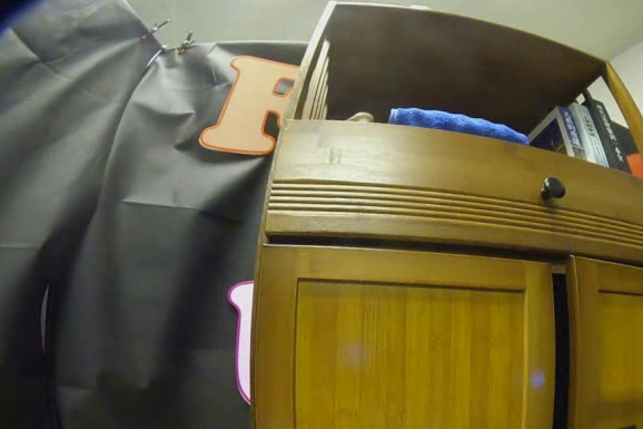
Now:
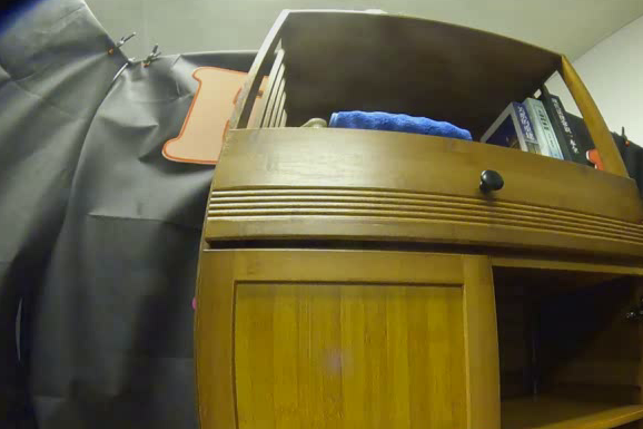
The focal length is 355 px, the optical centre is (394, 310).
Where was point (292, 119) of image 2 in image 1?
[333, 113]
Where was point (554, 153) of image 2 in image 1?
[600, 160]
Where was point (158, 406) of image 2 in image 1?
[189, 399]
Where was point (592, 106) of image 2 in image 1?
[637, 114]
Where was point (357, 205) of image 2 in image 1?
[421, 205]
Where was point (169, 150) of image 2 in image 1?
[206, 139]
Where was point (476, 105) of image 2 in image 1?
[520, 107]
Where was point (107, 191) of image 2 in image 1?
[141, 178]
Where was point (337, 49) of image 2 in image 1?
[383, 44]
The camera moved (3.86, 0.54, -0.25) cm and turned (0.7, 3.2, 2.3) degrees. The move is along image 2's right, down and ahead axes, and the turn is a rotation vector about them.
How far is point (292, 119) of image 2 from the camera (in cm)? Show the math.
Same point in image 1: (333, 113)
Lens distortion: too large to triangulate
Estimated depth ≈ 70.6 cm
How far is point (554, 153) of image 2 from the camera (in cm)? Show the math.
Same point in image 1: (600, 160)
Lens distortion: too large to triangulate
Estimated depth ≈ 51.2 cm
